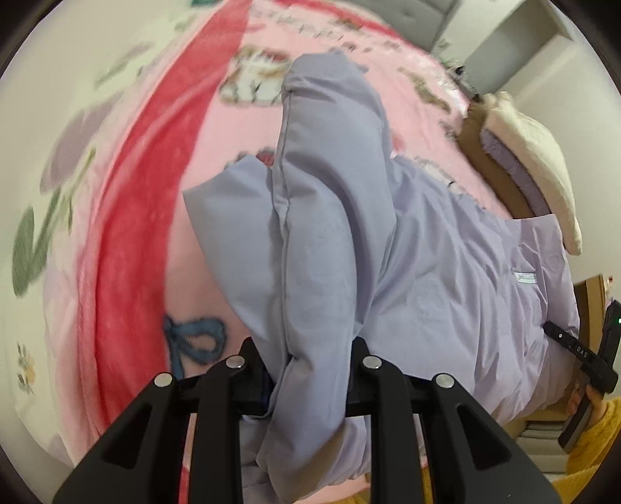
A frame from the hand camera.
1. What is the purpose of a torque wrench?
A torque wrench is used to tighten a fastener to a specified torque.
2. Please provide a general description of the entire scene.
A large piece of pale lilac fabric is being handled above a bed-like surface covered with a patterned pink and red textile. A black gripper is in the foreground, and a second black gripping device is at the right edge, near a hand and a yellow sleeve. Stacked cushions or folded textiles in brown, purple and cream are visible in the background.
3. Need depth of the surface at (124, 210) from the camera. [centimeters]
19.6 cm
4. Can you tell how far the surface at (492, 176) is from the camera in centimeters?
48.4 cm
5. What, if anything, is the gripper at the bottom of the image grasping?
The gripper is grasping a bunched section of pale lilac fabric.
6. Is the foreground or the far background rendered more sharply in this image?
The foreground is rendered more sharply, while the far background appears softer and blurred.
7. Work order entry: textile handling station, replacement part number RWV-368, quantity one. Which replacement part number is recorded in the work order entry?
The recorded replacement part number is RWV-368.
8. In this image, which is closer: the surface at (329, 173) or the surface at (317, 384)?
the surface at (317, 384)
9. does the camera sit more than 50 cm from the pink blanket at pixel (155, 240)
no
